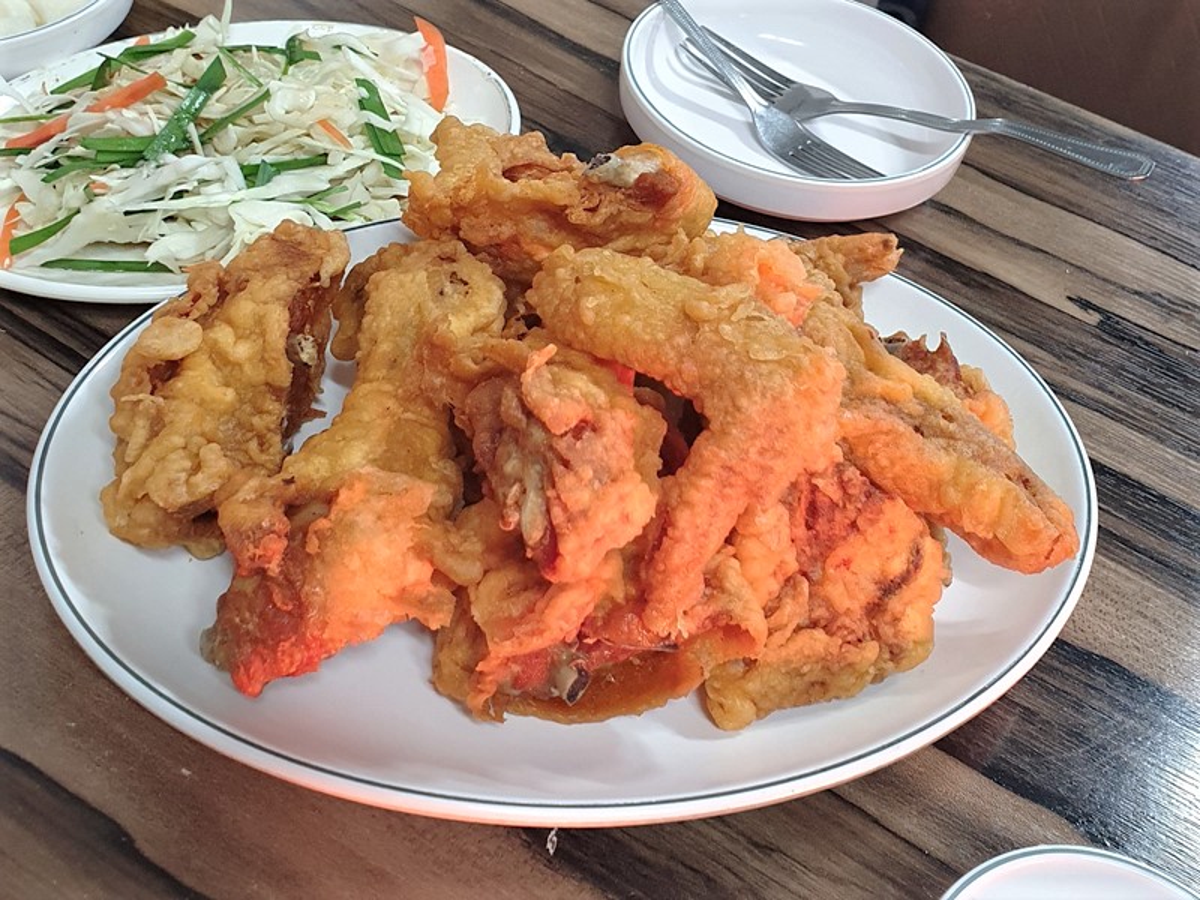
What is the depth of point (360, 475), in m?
0.214
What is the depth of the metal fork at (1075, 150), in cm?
37.9
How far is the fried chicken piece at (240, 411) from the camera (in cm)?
25.2
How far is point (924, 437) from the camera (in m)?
0.235
